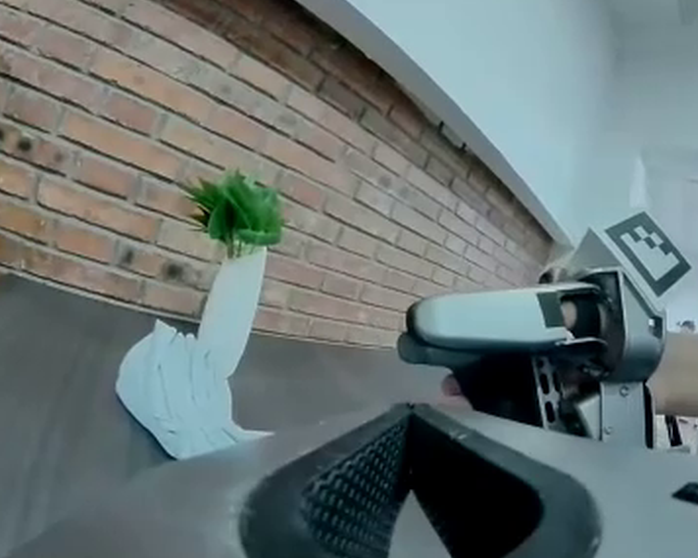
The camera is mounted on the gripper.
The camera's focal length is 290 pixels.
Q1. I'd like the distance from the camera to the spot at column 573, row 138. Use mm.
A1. 978

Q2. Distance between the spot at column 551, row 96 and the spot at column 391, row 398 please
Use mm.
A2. 1178

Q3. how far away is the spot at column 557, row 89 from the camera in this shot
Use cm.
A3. 84.0

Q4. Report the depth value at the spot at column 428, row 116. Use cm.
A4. 75.2

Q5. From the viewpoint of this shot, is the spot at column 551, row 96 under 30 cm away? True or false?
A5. False.

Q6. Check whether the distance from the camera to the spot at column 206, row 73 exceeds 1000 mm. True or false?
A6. False.

